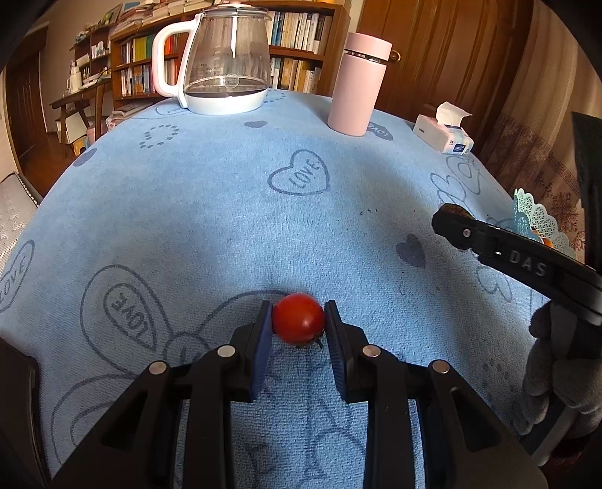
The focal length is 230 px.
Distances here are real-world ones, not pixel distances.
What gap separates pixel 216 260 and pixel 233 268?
0.041 feet

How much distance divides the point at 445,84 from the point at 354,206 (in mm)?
1153

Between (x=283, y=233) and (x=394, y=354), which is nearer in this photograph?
(x=394, y=354)

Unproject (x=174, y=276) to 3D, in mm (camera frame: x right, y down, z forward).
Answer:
(-77, 18, 128)

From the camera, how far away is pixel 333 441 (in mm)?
83

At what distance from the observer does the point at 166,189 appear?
17.1cm

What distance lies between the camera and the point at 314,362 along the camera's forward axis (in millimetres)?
111

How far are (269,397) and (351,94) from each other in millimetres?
346

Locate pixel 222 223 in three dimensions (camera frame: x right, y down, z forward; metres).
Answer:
(-0.055, -0.017, 0.161)

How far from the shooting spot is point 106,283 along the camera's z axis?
0.362 ft

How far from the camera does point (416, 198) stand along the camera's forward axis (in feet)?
0.765

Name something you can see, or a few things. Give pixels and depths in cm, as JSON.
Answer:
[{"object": "small red tomato", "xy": [299, 318], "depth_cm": 10.7}, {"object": "blue towel-like cloth", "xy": [225, 211], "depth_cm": 16.9}]

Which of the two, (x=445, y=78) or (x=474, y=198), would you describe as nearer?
(x=474, y=198)

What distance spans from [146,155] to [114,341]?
195mm

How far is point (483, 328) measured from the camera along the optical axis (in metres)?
0.138

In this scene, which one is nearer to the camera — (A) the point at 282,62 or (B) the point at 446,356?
(B) the point at 446,356

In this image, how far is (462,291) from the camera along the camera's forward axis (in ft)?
0.523

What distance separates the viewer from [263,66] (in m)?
0.286
